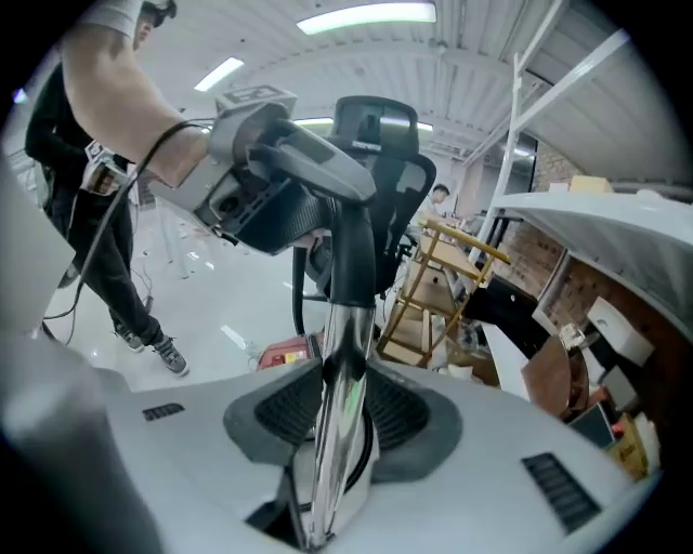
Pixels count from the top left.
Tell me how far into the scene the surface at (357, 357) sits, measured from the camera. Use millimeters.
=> 97 mm
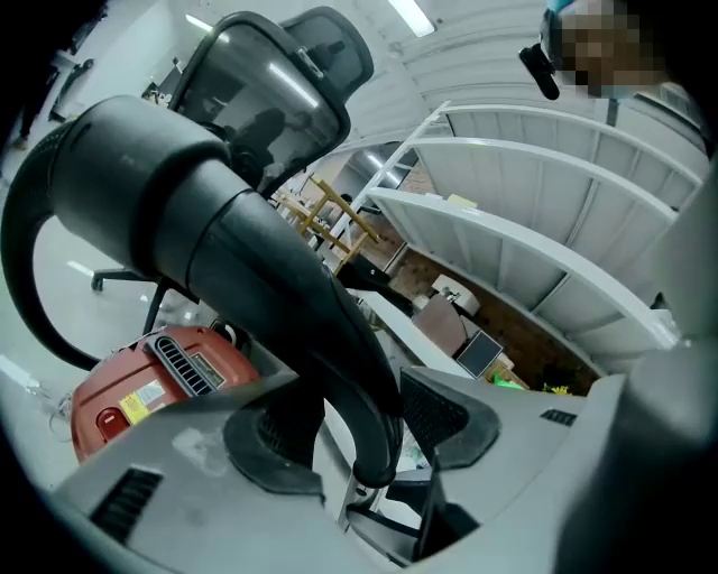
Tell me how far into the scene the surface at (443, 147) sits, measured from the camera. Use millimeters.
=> 684 mm
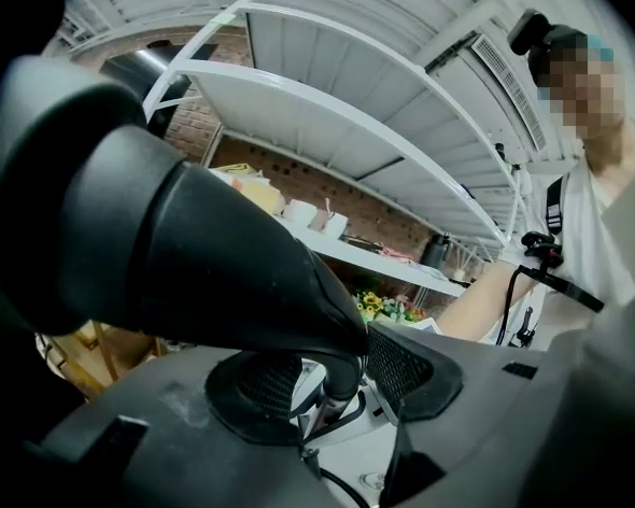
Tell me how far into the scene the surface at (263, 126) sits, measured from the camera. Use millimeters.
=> 680 mm
